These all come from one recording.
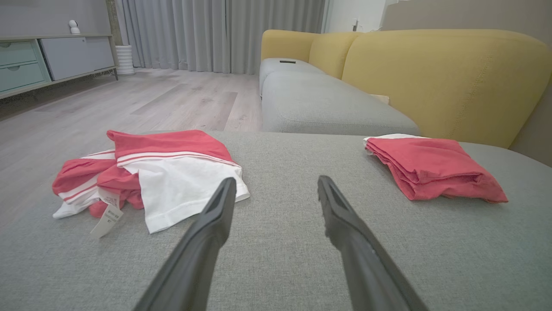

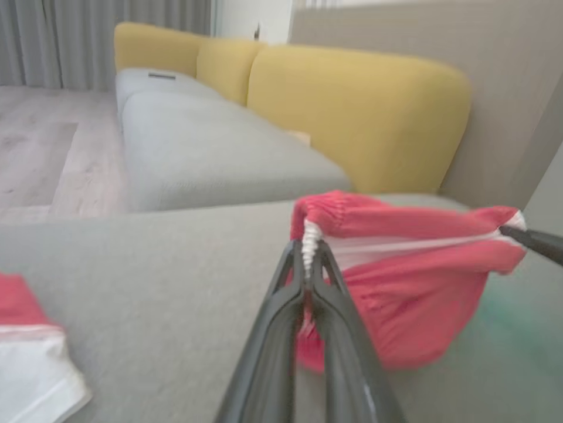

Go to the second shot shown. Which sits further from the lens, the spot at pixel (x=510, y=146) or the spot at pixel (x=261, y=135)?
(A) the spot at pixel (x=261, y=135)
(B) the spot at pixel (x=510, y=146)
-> A
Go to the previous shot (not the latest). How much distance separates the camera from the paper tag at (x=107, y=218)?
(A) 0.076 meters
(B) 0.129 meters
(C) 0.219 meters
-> C
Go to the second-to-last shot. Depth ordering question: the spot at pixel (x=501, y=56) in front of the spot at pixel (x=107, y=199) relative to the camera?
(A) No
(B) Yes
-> A
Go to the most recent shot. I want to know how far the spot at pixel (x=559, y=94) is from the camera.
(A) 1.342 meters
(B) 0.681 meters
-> B
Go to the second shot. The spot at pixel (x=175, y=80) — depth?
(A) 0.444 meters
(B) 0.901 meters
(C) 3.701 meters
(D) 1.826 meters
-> D
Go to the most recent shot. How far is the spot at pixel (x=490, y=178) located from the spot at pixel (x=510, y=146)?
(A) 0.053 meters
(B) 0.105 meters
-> B
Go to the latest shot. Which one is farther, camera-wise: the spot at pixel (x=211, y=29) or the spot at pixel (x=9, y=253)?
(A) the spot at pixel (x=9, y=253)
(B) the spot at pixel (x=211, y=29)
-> B
